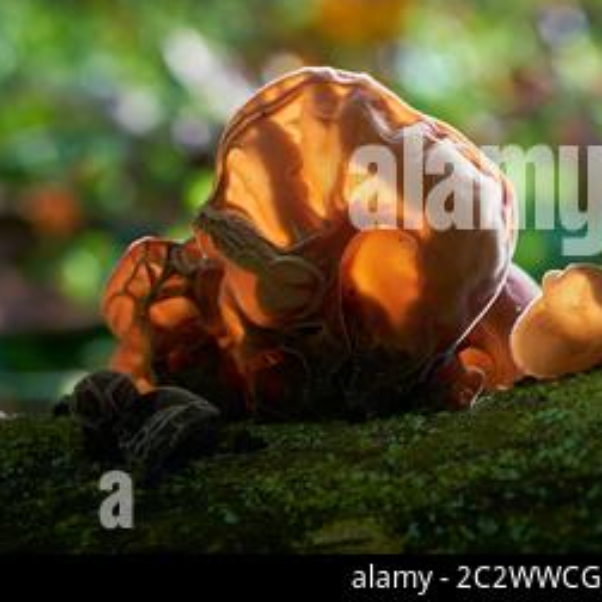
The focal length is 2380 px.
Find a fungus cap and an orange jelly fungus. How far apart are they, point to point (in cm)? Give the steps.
Fungus cap: pixel (586, 323), depth ≈ 28.8 cm
Orange jelly fungus: pixel (323, 266), depth ≈ 28.7 cm
Gap across the image ≈ 3.2 cm
Depth gap = 28.8 - 28.7 = 0.1 cm
Straight-line distance = √(gap across the image² + depth gap²) = √(3.2² + 0.1²) = 3.2 cm
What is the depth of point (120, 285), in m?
0.306
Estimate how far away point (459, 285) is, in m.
0.283
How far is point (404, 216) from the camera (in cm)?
28.2
